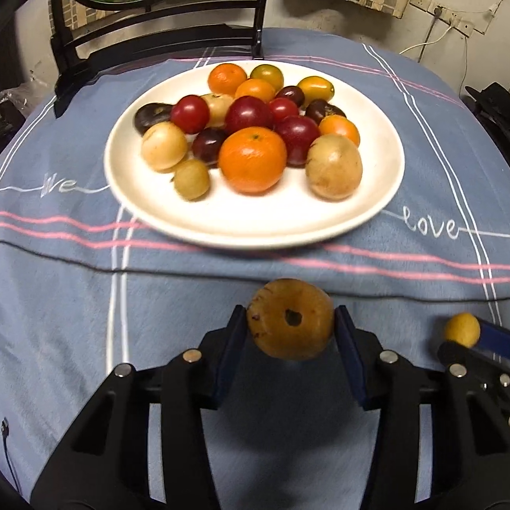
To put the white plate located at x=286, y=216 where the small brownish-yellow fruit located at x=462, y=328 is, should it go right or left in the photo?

Right

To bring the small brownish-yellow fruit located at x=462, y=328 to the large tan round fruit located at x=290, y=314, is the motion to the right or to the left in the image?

Left

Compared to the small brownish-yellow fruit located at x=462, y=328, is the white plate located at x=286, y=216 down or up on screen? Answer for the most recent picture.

Up

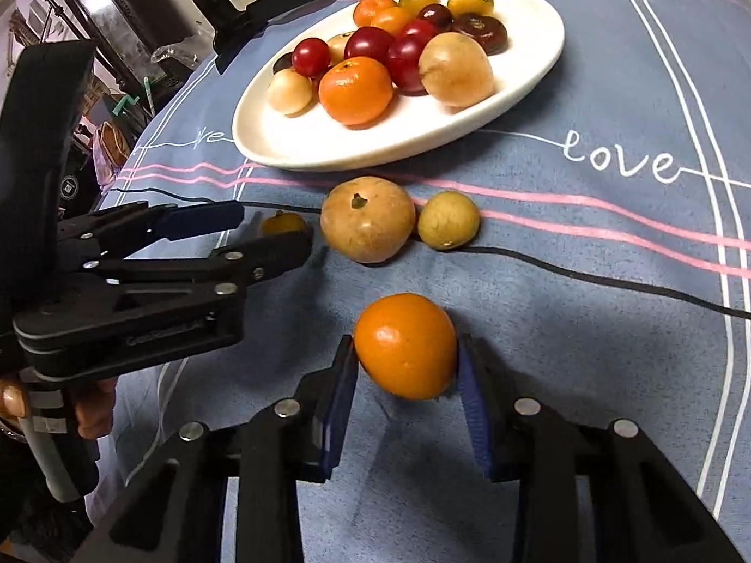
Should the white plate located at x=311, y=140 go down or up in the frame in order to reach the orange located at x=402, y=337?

Down

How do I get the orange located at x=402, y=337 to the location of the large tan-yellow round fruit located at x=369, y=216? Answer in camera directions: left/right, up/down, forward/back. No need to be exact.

Left by 15 mm, then up by 43 mm, then forward by 40 mm

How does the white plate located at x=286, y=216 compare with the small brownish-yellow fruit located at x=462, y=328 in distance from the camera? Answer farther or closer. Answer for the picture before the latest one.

Farther

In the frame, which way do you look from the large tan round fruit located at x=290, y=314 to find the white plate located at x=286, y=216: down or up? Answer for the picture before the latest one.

Up

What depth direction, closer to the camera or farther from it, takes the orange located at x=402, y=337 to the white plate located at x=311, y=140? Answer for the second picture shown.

Farther

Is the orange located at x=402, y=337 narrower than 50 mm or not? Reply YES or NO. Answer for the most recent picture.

YES

